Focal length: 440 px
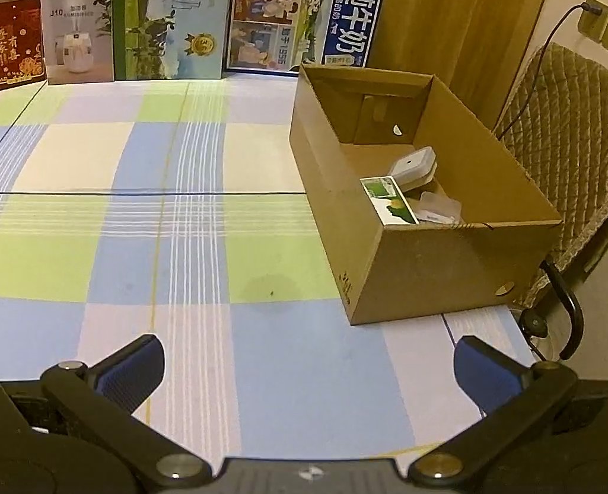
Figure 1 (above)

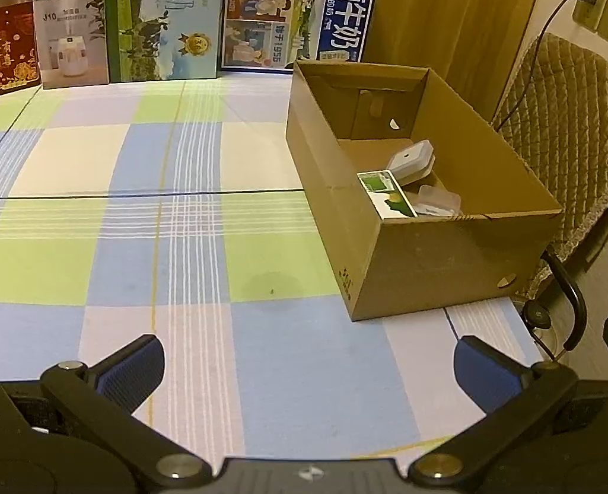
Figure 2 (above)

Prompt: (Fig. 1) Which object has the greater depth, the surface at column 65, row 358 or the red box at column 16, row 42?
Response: the red box at column 16, row 42

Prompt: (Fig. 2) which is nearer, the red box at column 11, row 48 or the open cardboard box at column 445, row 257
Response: the open cardboard box

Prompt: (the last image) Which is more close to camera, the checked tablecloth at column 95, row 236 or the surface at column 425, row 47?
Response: the checked tablecloth at column 95, row 236

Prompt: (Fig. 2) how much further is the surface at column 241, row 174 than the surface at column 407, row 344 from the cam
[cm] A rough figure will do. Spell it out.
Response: sixteen centimetres

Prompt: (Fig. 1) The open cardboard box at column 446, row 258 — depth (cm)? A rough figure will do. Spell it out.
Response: thirty-eight centimetres

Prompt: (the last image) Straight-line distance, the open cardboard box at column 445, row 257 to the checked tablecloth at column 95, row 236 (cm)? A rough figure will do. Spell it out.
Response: thirty-seven centimetres

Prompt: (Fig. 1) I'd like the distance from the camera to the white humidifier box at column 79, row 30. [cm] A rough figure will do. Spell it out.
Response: sixty-three centimetres

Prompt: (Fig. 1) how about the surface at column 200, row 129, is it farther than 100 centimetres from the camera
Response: no

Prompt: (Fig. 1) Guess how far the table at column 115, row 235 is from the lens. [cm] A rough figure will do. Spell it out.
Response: forty-seven centimetres

